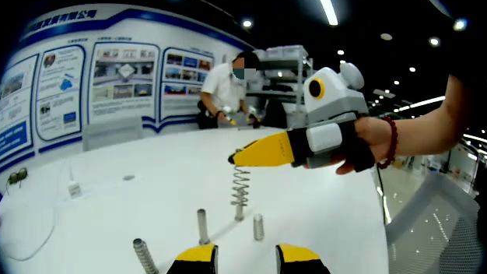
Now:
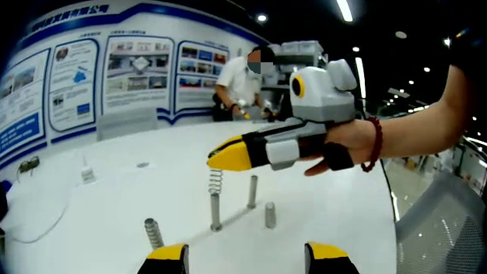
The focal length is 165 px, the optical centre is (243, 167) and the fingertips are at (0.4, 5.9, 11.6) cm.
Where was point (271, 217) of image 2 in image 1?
[260, 229]
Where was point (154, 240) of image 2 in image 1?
[144, 260]
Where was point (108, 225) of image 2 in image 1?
[98, 243]
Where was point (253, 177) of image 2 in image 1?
[240, 188]
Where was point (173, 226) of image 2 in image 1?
[162, 244]
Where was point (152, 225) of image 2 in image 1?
[140, 245]
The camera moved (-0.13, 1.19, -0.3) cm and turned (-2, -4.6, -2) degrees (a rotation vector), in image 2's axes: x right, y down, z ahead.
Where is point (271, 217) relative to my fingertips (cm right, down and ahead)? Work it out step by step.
Match in image 1: (260, 229)
Lens distortion: small
Without the rotation = (260, 229) rotated by (2, 4.6, 2) degrees = (271, 224)
Parallax in y = 224 - 217 = 7 px, too small to triangulate
Estimated depth ≈ 24.7 cm
Right of the camera ≈ 4.4 cm
Down from the camera ≈ 7.8 cm
Offset = (right, down, depth) - fingertips = (4.4, 7.8, 24.7) - (0.4, 5.9, 11.6) = (4.0, 1.9, 13.1) cm
Between the fingers? no
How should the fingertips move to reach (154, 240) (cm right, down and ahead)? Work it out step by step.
Match in image 1: (144, 260)
Lens distortion: too large to triangulate
Estimated depth ≈ 14.8 cm
Right of the camera ≈ -9.7 cm
Down from the camera ≈ 8.0 cm
Offset = (right, down, depth) - fingertips = (-9.7, 8.0, 14.8) - (0.4, 5.9, 11.6) = (-10.1, 2.1, 3.2) cm
Between the fingers? no
